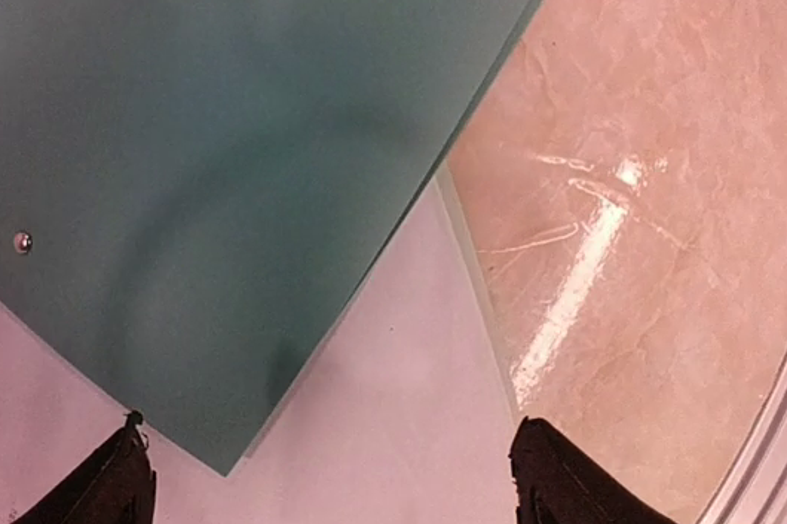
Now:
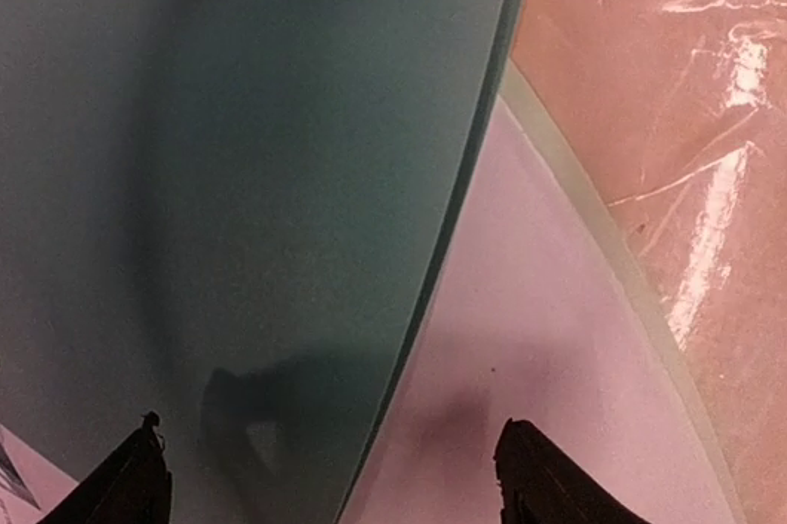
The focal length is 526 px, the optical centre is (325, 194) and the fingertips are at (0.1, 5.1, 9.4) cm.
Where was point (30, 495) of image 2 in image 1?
out of view
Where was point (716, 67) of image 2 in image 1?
[553, 195]
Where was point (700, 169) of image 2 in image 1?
[529, 245]
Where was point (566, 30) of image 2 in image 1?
[477, 154]
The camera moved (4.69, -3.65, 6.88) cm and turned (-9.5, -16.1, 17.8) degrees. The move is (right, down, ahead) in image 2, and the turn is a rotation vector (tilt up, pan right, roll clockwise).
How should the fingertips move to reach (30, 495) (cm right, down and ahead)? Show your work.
Match in image 1: out of view, so can't triangulate
Estimated depth: about 17.0 cm
Right of the camera: about -12.3 cm
Down from the camera: about 12.6 cm
From the fingertips = (right, down, depth) - fingertips = (-12.3, 12.6, 17.0) - (0.1, 5.1, 9.4) = (-12.4, 7.5, 7.6) cm
Would the fingertips close on that exact spot? no
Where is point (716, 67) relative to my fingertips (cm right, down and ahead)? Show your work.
Match in image 1: (553, 195)
Lens distortion: too large to triangulate
Estimated depth: about 8.5 cm
Right of the camera: about 8.1 cm
Down from the camera: about -2.6 cm
From the fingertips = (right, down, depth) - fingertips = (8.1, -2.6, 8.5) - (0.1, 5.1, 9.4) = (8.0, -7.7, -0.9) cm
Would the fingertips close on that exact spot? no
